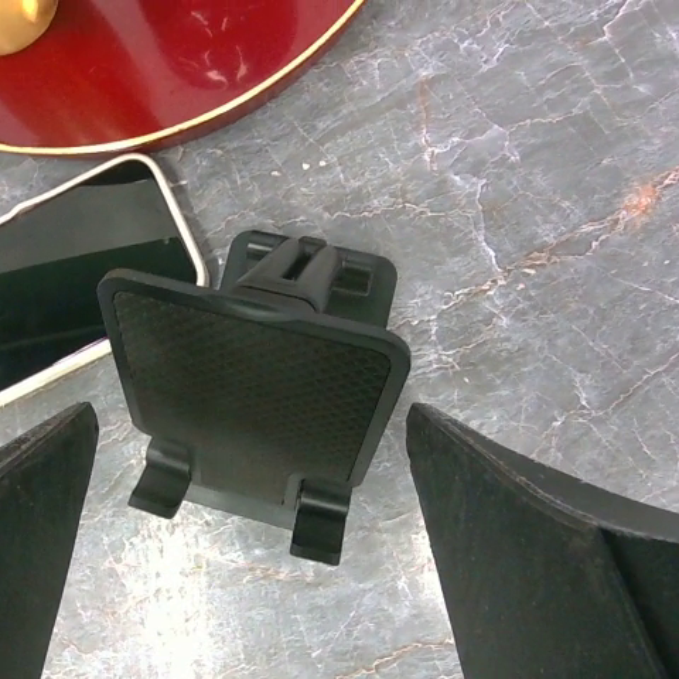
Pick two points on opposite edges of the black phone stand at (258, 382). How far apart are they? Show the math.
Real size ≈ 6.8 cm
Edges: (109, 339), (387, 421)
Size in the image = √((387 - 109)² + (421 - 339)²) = 290 px
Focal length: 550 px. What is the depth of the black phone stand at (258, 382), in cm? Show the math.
Depth = focal length · real size / size in the image = 550 · 6.8 / 290 = 12.9 cm
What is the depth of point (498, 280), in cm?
22.4
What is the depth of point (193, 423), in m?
0.151
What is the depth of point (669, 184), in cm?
21.9
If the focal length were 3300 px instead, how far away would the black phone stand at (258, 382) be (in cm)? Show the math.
Depth = focal length · real size / size in the image = 3300 · 6.8 / 290 = 77.4 cm
